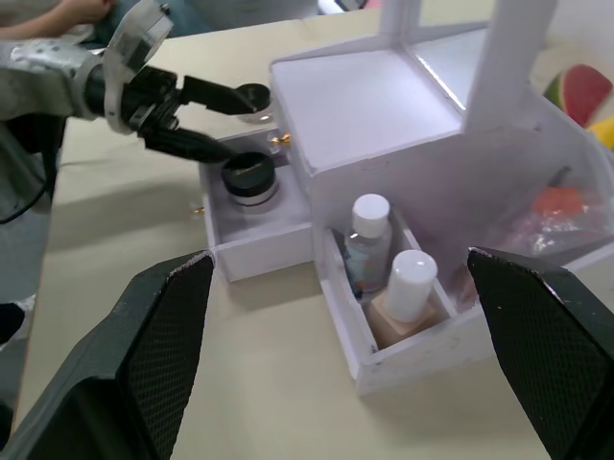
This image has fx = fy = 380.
What is the depth value of the spot at pixel column 554, row 342? Answer: 0.069 metres.
What is the depth value of the spot at pixel column 529, row 20? Answer: 0.223 metres.
What is the depth value of the spot at pixel column 61, row 371? Answer: 0.058 metres.
What is the depth value of the spot at pixel column 420, row 351? Answer: 0.247 metres.
